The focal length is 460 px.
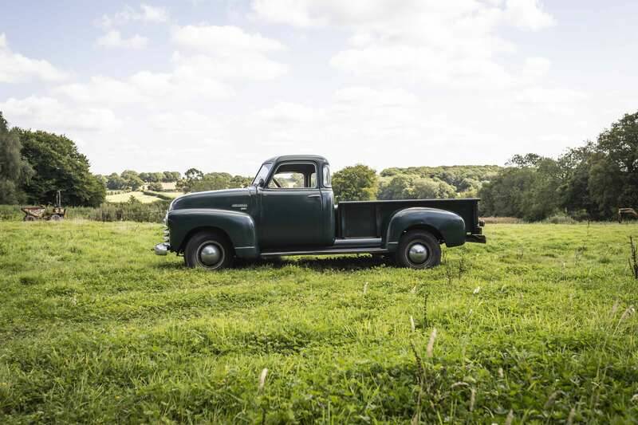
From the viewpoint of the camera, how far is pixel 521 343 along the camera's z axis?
409 centimetres

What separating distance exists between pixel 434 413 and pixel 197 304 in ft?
14.3

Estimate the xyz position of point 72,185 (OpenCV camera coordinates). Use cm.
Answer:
(-2946, -325, 5453)

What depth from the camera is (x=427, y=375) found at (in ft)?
11.3

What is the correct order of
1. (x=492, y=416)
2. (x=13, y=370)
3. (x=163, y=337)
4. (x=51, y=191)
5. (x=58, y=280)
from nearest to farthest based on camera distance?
(x=492, y=416) < (x=13, y=370) < (x=163, y=337) < (x=58, y=280) < (x=51, y=191)

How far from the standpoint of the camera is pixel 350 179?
39656mm

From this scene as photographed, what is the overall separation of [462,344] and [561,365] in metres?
0.79

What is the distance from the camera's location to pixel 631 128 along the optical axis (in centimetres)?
4419

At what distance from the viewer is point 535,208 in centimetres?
5631

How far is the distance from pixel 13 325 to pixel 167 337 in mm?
2604

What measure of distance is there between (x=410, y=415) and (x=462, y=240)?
6.79 metres

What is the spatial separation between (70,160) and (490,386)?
61827 mm

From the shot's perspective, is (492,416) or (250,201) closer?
(492,416)

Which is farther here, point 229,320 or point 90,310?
point 90,310

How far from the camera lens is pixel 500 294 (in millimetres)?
6496

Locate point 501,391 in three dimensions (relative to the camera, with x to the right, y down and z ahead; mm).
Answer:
(1329, 1308, 3320)

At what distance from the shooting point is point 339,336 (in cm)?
480

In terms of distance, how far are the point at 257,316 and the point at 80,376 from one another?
224 centimetres

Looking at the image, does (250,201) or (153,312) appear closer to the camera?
(153,312)

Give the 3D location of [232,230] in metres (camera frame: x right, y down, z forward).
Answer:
(-1.74, 0.35, 9.13)

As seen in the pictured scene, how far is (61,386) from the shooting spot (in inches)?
147

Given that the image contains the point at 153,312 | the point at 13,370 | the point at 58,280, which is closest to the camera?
the point at 13,370

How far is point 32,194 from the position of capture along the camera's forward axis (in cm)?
5128
